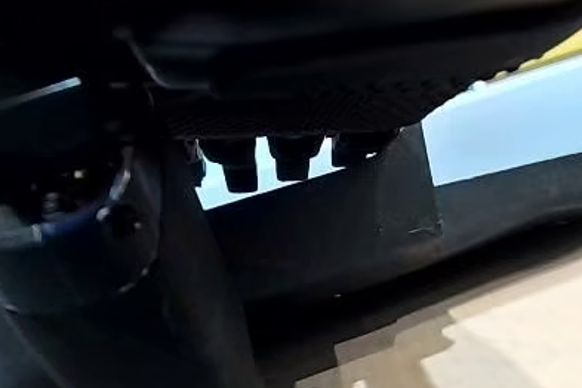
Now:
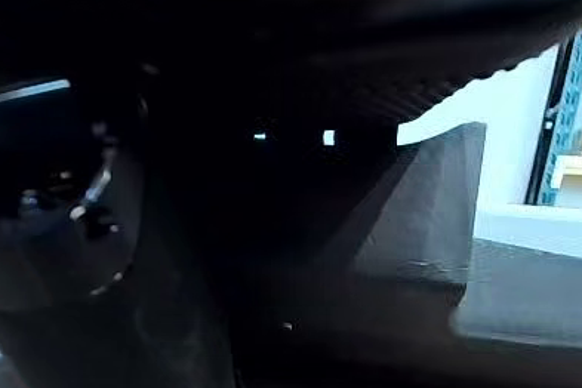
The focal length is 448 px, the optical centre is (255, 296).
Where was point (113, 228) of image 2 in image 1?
on the gripper
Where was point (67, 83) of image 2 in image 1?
on the gripper
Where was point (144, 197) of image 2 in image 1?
on the gripper
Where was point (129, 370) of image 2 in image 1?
on the gripper
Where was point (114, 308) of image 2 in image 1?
on the gripper
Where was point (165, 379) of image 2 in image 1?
on the gripper
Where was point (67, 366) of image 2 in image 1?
on the gripper
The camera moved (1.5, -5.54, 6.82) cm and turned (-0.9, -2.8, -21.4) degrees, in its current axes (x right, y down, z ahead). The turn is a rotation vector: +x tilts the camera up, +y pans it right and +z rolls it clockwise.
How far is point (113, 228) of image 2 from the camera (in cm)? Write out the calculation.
In image 1: it moves with the camera, so can't triangulate
Depth ≈ 5.7 cm
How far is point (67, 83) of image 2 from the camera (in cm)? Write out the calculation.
In image 1: it moves with the camera, so can't triangulate
Depth ≈ 5.5 cm
